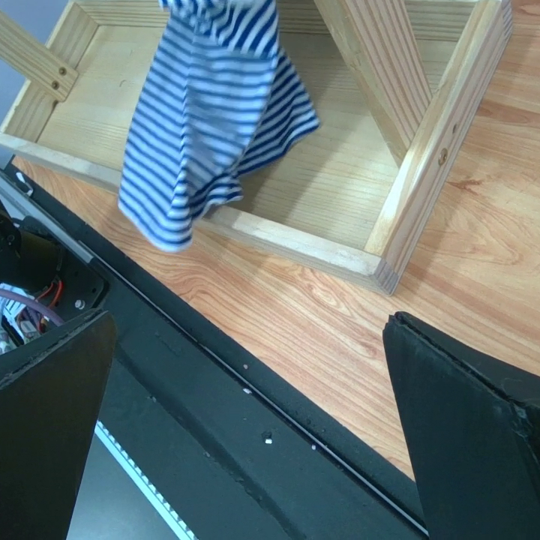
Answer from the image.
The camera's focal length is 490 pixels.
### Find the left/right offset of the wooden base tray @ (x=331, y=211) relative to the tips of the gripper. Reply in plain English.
Roughly 2.8 inches to the right for the wooden base tray.

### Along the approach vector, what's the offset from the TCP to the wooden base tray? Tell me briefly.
Close to 8.5 inches.

